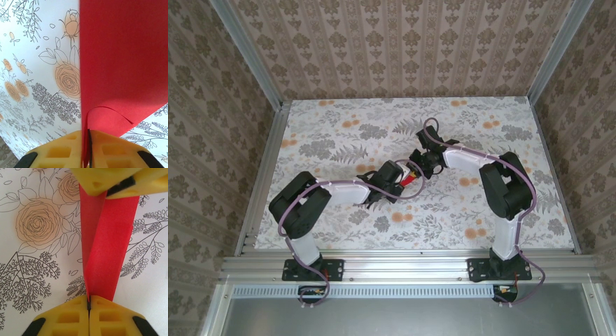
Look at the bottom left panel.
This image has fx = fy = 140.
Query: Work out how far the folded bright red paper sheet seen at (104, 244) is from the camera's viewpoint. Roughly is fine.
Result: 10 centimeters
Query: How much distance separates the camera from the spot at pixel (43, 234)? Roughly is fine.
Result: 11 centimeters
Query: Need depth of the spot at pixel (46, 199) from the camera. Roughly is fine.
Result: 11 centimeters
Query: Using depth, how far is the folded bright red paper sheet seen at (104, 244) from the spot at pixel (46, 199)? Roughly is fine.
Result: 6 centimeters
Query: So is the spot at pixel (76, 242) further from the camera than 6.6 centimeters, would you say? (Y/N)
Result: Y
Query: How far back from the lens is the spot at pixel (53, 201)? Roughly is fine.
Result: 11 centimeters
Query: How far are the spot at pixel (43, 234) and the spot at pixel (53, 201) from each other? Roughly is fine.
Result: 3 centimeters
